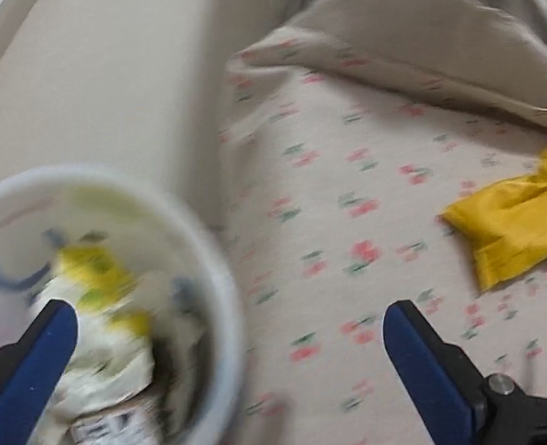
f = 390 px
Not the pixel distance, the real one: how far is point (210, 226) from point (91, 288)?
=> Looks like 299 mm.
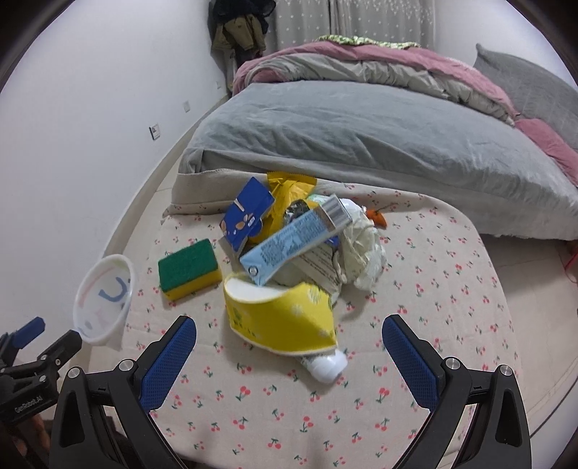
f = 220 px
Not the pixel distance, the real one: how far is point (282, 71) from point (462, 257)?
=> Looks like 919 mm.
